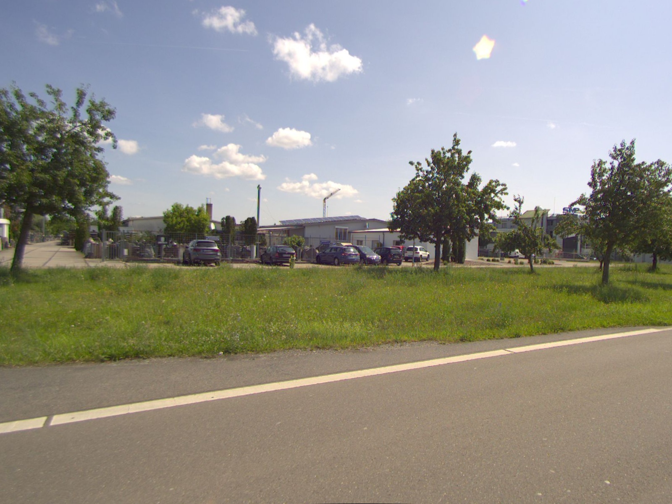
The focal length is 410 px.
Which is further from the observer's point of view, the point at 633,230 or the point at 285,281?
the point at 633,230

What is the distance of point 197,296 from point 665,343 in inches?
380

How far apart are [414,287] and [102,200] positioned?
34.4ft

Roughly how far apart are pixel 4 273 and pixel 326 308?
9615 mm

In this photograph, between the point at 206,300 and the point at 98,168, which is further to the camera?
the point at 98,168

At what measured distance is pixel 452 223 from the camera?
64.4 ft

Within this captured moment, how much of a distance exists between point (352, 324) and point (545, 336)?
12.5ft

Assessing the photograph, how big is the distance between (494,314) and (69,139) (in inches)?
484

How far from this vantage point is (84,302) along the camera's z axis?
30.5 feet

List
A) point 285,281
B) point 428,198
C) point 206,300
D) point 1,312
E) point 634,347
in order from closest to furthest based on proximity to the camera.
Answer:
point 634,347, point 1,312, point 206,300, point 285,281, point 428,198

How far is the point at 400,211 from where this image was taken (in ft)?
70.1

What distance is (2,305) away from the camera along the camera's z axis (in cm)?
823

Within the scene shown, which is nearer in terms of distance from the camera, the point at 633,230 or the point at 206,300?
the point at 206,300

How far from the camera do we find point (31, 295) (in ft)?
31.3

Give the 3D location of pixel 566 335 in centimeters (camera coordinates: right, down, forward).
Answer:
(444, 155, 765)

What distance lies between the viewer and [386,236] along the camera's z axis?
57.6 metres

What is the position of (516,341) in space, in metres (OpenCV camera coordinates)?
(3.23, 1.54, 7.17)

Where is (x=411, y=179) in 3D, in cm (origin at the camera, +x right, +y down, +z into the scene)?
(390, -356, 2101)

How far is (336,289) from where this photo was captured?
37.0ft

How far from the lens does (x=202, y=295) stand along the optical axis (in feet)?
32.1

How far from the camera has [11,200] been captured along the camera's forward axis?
12.6m

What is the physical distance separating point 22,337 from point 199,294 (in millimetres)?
4036

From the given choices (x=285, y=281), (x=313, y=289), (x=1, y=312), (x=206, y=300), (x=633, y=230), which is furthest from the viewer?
(x=633, y=230)
